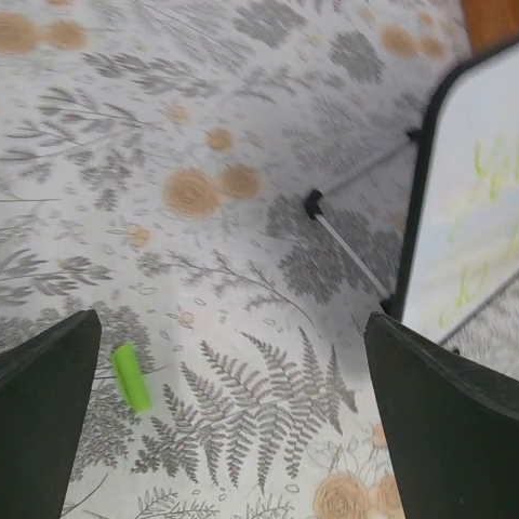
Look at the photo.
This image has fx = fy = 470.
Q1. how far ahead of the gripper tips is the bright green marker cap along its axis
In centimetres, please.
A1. 5 cm

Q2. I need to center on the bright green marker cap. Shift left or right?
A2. left

